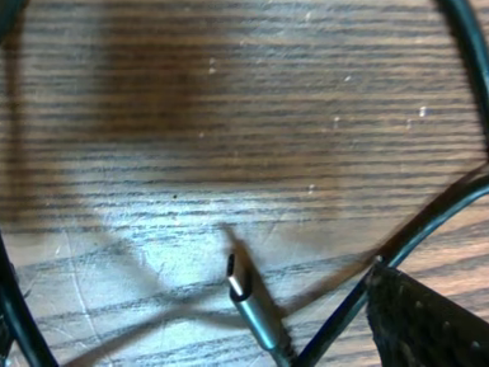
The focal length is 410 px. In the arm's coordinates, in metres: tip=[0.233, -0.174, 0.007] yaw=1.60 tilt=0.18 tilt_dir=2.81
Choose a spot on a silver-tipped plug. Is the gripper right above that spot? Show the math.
Silver-tipped plug: at (250, 299)
Going straight down, the gripper lands at: (190, 242)
Offset right in the image: about 0.017 m
Offset up in the image: about -0.016 m
Image right, in the arm's axes = (cos(yaw), sin(yaw)) = (cos(1.60), sin(1.60)) = (-0.029, 1.000)
Image up, in the arm's axes = (-sin(yaw), cos(yaw)) = (-1.000, -0.029)
Move = offset right * image right + offset up * image up = 0.017 * (-0.029, 1.000) + (-0.016) * (-1.000, -0.029) = (0.016, 0.017) m
New position = tip + move = (0.233, -0.174) + (0.016, 0.017) = (0.249, -0.157) m
Distance to move = sqrt(0.016^2 + 0.017^2) = 0.023 m
Lined up (within 0.02 m)? 0.023 >= 0.02, so no
